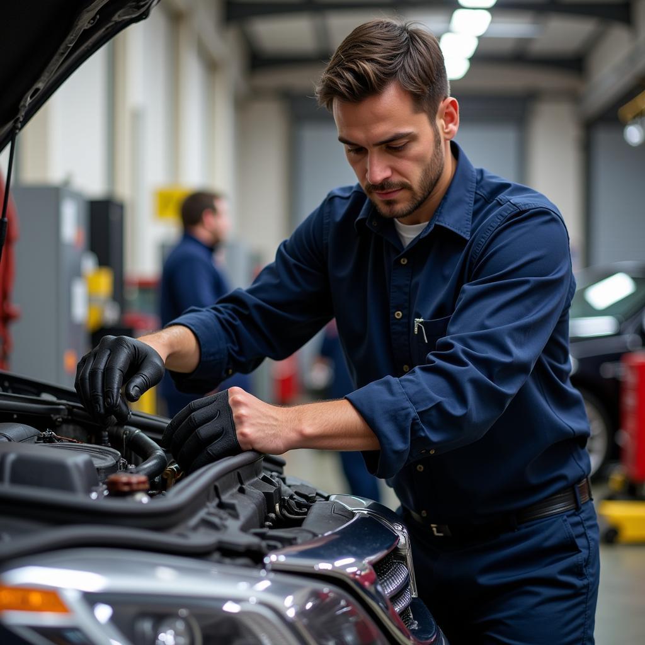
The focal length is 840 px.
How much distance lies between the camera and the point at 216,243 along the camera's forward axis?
4.46 meters

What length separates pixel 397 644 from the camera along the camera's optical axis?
1161 mm

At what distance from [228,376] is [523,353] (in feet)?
2.36

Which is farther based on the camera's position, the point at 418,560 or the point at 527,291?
the point at 418,560

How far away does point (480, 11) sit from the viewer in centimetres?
1021

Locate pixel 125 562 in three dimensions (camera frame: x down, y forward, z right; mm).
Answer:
(256, 904, -211)

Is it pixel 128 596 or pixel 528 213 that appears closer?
pixel 128 596

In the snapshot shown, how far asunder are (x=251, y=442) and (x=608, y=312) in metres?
5.36

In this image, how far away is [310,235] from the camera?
1868 mm

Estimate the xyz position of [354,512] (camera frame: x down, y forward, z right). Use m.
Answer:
(0.32, 1.41, 0.05)

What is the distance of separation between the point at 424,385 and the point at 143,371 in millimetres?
556

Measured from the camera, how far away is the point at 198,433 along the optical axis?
1304 millimetres

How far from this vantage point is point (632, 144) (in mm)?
14383

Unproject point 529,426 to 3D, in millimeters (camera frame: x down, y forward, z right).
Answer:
(186, 1514, 371)

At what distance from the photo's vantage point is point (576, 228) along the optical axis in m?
14.7

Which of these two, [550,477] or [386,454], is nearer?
[386,454]

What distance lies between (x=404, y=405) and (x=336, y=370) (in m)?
3.92

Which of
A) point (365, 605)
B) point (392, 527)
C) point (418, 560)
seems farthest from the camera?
point (418, 560)

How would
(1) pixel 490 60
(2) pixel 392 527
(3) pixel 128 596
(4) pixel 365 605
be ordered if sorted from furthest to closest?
(1) pixel 490 60, (2) pixel 392 527, (4) pixel 365 605, (3) pixel 128 596

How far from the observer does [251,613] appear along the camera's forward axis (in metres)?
0.92

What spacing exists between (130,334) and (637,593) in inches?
120

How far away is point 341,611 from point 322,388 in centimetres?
1087

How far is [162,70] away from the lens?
373 inches
